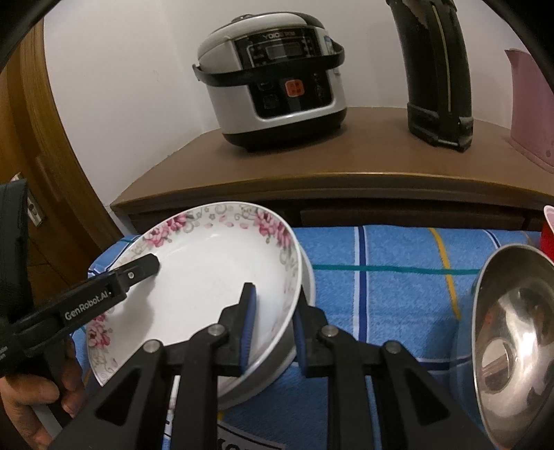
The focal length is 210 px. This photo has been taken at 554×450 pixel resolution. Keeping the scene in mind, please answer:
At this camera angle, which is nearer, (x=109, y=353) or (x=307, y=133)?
(x=109, y=353)

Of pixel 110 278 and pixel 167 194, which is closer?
pixel 110 278

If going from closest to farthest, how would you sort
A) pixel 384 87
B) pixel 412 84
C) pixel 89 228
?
pixel 412 84 < pixel 89 228 < pixel 384 87

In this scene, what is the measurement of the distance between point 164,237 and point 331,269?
0.523 ft

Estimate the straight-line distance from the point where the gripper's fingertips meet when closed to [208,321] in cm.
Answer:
5.1

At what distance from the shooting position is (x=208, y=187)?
24.6 centimetres

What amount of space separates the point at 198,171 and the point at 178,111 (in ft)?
1.176

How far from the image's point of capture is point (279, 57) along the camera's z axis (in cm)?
18.2

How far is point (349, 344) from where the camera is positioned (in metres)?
0.068

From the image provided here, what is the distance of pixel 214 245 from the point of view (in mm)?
184

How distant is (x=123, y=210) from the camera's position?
0.342 meters

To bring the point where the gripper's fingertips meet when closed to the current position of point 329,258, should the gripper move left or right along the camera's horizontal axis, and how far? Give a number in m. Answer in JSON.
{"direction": "right", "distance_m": 0.049}

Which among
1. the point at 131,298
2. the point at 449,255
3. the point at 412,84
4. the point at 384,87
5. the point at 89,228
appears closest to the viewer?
the point at 449,255

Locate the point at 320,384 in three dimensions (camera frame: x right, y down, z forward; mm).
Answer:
(30, 89, 103)

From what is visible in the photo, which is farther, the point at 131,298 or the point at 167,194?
the point at 167,194

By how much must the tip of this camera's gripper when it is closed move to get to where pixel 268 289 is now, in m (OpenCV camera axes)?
(-0.003, -0.002, 0.006)

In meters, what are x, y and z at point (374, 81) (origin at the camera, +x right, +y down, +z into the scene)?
(0.259, -0.390, 0.377)

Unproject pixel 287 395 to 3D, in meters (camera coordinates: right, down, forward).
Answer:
(0.010, 0.097, 0.102)

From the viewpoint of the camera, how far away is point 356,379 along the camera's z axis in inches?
2.00

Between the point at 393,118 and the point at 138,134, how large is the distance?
560 mm

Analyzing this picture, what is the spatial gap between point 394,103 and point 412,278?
0.504 meters

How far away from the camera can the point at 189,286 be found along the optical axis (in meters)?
0.163

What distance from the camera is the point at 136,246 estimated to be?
0.588ft

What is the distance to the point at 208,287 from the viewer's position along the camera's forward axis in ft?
0.514

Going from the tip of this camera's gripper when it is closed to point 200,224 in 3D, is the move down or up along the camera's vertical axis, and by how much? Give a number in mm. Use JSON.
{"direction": "up", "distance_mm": 48}

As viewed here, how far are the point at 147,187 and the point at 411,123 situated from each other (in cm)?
45.4

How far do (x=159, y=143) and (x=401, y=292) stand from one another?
573mm
